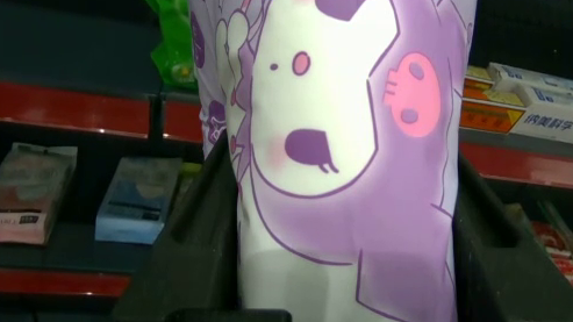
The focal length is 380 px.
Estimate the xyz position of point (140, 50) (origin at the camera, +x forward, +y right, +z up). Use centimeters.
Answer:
(44.2, -17.0, 12.8)

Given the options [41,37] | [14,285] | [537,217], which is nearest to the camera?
[41,37]

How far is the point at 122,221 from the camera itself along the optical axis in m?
0.711

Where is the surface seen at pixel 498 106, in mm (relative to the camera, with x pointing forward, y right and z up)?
(445, 251, 65)

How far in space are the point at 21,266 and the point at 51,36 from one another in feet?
1.457

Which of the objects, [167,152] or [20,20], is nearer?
[20,20]

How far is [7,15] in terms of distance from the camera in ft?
1.437

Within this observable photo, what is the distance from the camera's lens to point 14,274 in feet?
2.208

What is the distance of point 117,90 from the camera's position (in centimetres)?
38.8

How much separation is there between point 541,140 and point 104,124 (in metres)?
0.521

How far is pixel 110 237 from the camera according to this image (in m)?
0.718

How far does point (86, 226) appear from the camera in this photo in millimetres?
735

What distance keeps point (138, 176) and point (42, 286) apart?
0.809 feet

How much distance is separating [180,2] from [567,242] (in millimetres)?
1053

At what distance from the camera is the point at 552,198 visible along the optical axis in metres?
1.012

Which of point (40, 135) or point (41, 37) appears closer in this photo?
point (41, 37)

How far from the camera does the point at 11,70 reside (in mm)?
375

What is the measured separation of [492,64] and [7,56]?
0.567 meters

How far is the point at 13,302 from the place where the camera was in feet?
3.031

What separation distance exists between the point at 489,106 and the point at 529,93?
0.062 m

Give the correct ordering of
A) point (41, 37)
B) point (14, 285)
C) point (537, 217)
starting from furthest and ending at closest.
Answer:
1. point (537, 217)
2. point (14, 285)
3. point (41, 37)

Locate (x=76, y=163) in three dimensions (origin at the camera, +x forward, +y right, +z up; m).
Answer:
(0.801, -0.435, -0.004)

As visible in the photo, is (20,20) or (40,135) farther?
(40,135)
